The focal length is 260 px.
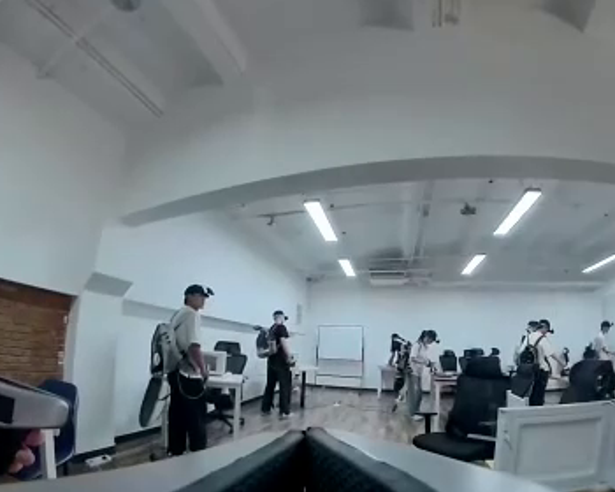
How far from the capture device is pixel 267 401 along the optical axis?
3.68m

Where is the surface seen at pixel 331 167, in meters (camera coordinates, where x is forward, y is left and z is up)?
(1.559, -0.136, 0.457)

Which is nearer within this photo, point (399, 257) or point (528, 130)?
point (528, 130)

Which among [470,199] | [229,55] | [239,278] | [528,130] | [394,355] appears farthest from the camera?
[394,355]

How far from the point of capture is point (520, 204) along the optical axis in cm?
274.6

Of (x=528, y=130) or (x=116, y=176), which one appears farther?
(x=116, y=176)

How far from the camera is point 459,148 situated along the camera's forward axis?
1.37 meters

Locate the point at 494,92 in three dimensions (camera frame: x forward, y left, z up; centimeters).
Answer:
(143.2, -116.3, 102.3)

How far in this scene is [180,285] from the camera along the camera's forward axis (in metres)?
3.06

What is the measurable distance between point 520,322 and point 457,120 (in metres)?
5.60

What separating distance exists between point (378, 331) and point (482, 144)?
5047mm

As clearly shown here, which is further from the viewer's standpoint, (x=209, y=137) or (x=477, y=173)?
(x=209, y=137)

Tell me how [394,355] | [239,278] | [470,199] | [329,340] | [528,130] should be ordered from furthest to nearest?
[329,340] → [394,355] → [239,278] → [470,199] → [528,130]

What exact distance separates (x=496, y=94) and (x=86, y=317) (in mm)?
3443

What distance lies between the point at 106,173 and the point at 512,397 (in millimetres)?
3801

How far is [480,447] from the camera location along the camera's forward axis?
51.23 inches

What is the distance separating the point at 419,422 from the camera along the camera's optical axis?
130.36 inches

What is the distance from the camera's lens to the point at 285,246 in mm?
5631

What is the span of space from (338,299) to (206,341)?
3.54 meters

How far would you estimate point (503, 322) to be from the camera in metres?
4.93

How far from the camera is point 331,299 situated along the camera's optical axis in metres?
6.25

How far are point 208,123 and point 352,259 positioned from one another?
4765mm

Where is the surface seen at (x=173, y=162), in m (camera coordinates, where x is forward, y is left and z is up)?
(2.073, 1.089, 0.712)
